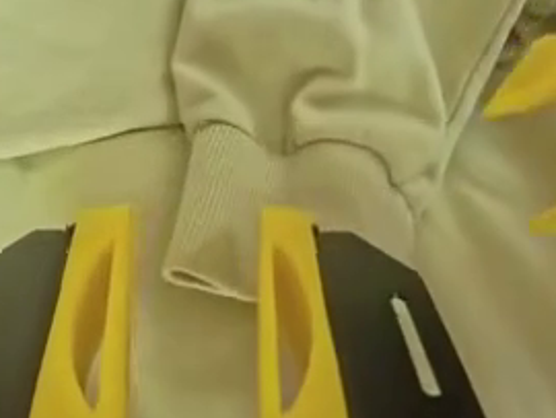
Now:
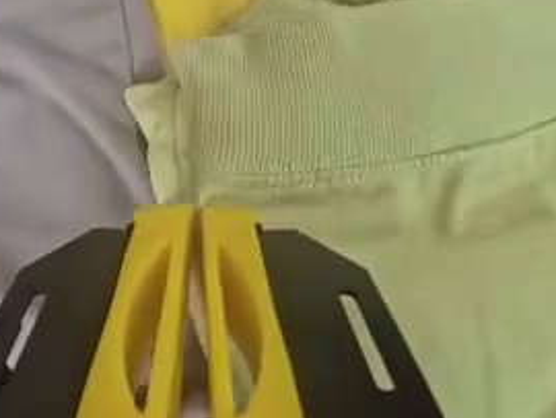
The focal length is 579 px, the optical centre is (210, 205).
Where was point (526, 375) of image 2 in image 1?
out of view
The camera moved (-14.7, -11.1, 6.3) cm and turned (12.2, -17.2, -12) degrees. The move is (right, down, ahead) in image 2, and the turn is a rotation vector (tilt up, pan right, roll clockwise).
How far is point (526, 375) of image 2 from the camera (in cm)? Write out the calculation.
Match in image 1: out of view, so can't triangulate
Depth: about 21.4 cm
